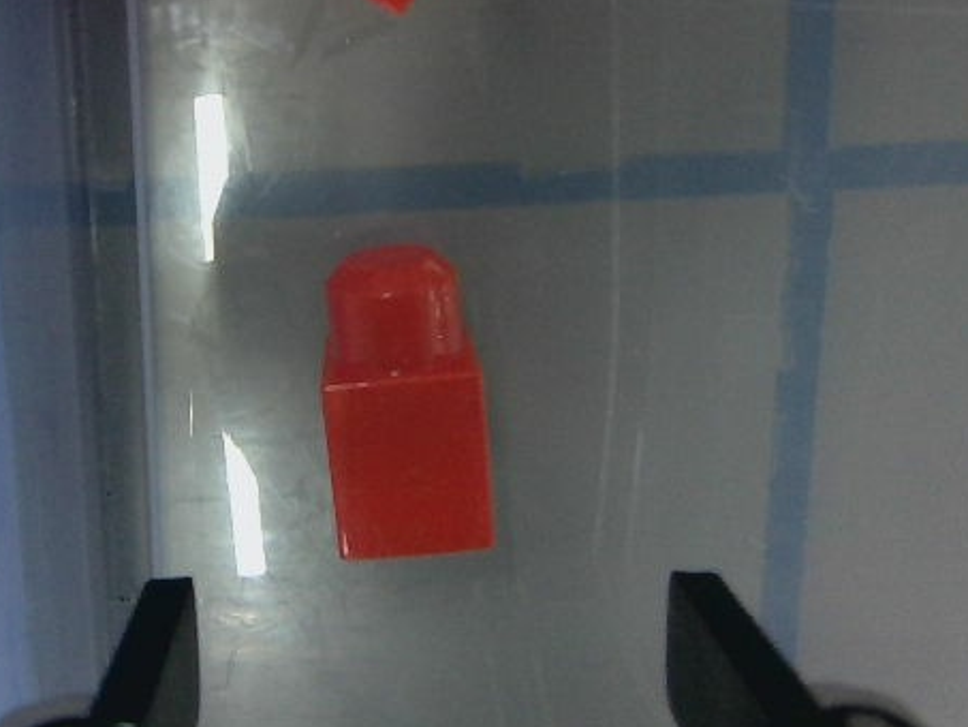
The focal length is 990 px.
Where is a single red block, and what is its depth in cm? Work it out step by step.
Position in the image: (409, 409)
Endpoints: (390, 246), (418, 557)
Apparent size = √((418 - 390)² + (557 - 246)²) = 312 px
True size ≈ 6.2 cm
Distance = focal length · true size / apparent size = 990 · 6.2 / 312 = 19.7 cm
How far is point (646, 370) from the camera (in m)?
0.228
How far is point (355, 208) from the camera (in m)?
0.218
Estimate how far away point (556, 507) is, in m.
0.236
